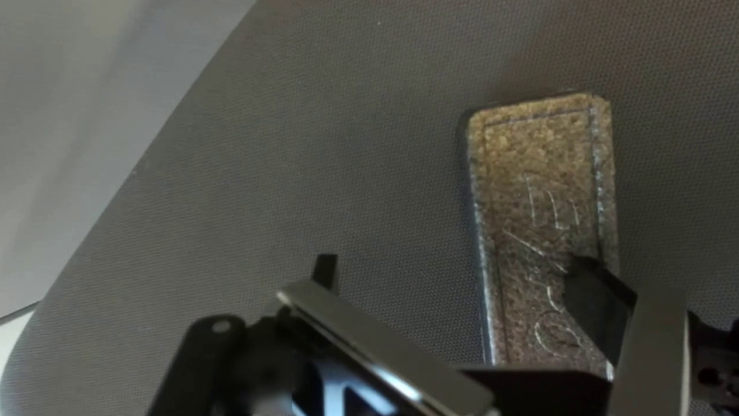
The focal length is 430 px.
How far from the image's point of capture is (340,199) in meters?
0.189

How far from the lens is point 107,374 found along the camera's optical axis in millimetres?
234

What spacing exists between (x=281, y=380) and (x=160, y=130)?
142 mm

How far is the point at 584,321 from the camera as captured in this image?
150mm

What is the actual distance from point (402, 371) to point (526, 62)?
0.132 m

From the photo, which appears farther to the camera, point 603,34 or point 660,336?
point 603,34

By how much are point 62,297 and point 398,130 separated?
200 millimetres

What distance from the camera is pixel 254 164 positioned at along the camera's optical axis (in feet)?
0.636

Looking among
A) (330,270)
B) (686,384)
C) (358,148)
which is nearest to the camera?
(686,384)

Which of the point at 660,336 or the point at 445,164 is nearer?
the point at 660,336

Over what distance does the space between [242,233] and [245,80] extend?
6.9 centimetres

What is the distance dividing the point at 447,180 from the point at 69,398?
0.242 meters

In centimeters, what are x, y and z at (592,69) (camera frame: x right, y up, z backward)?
(8.4, 5.2, -16.1)

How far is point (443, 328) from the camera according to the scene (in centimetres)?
19.3

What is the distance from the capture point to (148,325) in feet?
0.732

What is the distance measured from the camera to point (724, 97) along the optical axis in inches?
6.11

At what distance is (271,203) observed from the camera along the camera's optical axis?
0.196m

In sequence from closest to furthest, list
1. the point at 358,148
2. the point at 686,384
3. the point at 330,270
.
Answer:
1. the point at 686,384
2. the point at 330,270
3. the point at 358,148

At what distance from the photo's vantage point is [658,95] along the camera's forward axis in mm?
159

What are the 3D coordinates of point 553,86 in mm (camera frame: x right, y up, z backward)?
(71, 47, -164)

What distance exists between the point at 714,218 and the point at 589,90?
0.226ft

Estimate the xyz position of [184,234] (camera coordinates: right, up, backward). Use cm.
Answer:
(-8.9, -1.3, -20.8)

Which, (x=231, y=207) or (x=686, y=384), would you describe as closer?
(x=686, y=384)
